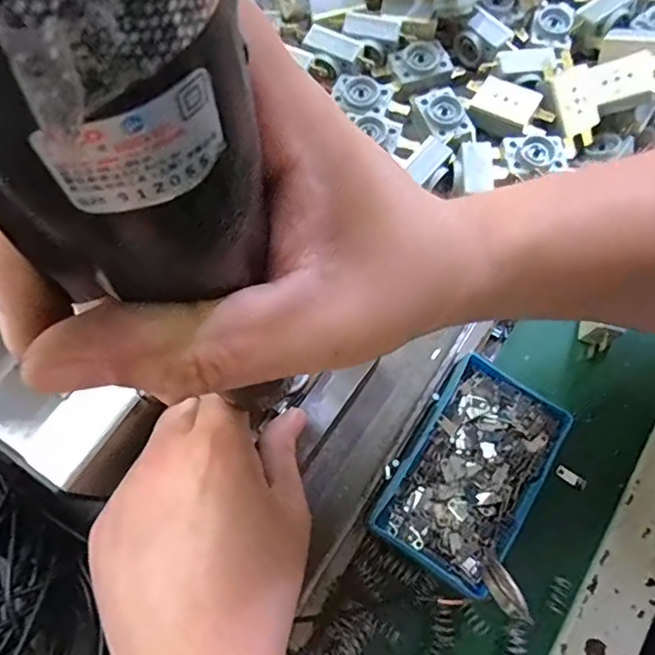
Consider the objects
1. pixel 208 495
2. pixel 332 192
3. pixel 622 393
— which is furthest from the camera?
pixel 622 393

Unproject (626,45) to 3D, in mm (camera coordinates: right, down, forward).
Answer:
(192, -181, 364)

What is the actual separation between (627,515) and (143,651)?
0.271 m

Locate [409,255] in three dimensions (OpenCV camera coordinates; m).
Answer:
(0.019, -0.017, 0.134)

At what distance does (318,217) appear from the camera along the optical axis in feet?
0.390

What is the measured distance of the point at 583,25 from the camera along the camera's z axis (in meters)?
0.371

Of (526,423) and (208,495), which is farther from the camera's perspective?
(526,423)

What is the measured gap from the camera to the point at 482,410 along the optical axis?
32.8 centimetres

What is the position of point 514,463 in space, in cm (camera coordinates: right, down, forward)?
(10.5, 7.6, 31.8)

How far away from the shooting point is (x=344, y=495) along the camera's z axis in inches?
11.85

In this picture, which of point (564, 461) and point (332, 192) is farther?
point (564, 461)

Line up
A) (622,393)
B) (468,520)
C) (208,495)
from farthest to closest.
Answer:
(622,393) → (468,520) → (208,495)

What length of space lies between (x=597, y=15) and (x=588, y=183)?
0.810 ft

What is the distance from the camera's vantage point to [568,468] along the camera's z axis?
33.6 centimetres

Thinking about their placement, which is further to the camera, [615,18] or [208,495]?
[615,18]

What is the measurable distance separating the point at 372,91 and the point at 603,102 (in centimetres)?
14.6

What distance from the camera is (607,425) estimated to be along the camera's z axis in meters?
0.344

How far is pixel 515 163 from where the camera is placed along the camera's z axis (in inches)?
13.52

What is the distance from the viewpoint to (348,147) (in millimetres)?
121

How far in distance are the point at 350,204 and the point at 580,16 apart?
343 millimetres

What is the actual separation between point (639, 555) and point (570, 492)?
0.048 m

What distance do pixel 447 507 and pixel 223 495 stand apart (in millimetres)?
158

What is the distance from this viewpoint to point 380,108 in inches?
14.11
